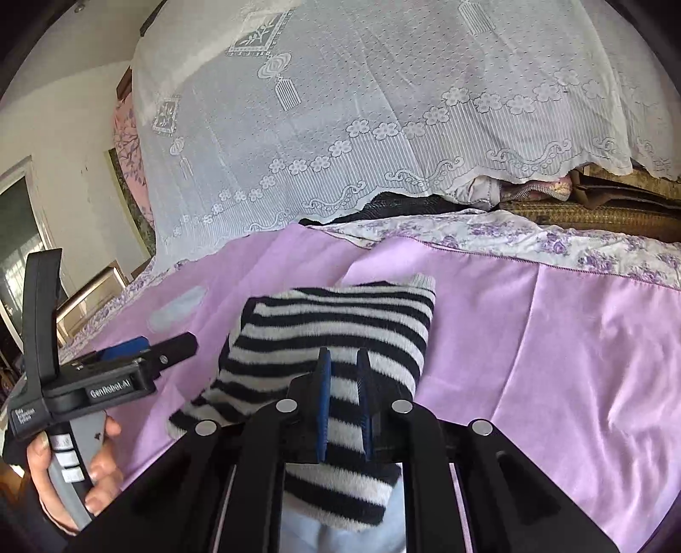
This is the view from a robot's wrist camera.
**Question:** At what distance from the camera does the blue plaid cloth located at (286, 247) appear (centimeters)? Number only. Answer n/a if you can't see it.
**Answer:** n/a

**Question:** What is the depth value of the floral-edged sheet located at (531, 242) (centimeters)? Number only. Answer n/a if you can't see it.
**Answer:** 28.7

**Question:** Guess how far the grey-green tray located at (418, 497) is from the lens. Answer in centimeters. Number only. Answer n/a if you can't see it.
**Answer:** n/a

